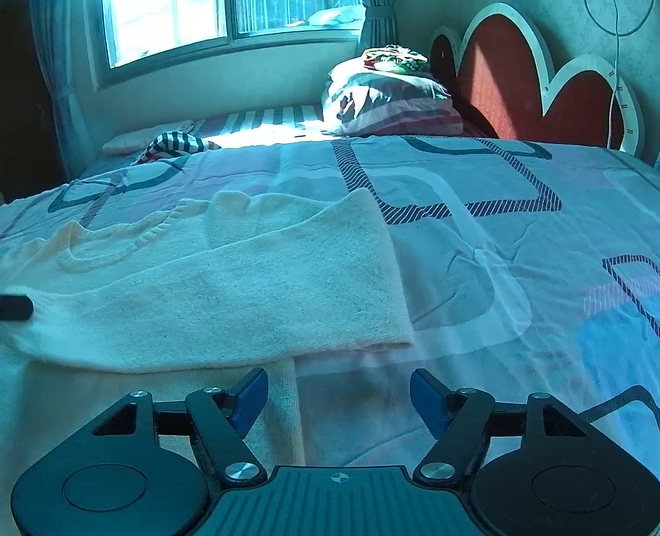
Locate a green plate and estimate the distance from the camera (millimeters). not in this picture
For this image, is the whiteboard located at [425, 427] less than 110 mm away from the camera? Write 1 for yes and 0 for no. no whiteboard in this image
What is the distance between the camera and the red scalloped headboard? 992 mm
Give the pixel coordinates of the folded sleeve. [233, 298]
